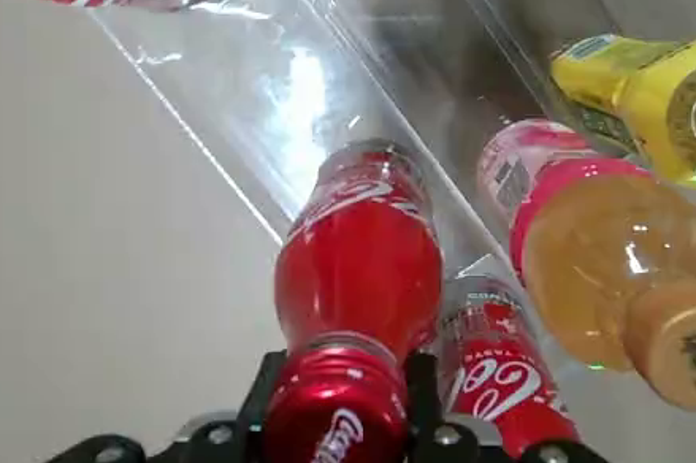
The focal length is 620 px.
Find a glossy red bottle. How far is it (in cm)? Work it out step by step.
Pixel: (359, 265)
Edge pixels: (280, 318), (427, 329)
Span in pixels = √((427 - 280)² + (329 - 318)²) = 147 px
Physical span ≈ 3.9 cm
Depth = focal length × physical span / span in pixels = 620 × 3.9 / 147 = 16.4 cm
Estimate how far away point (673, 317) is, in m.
0.15
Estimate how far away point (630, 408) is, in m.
0.48
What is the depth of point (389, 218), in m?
0.18
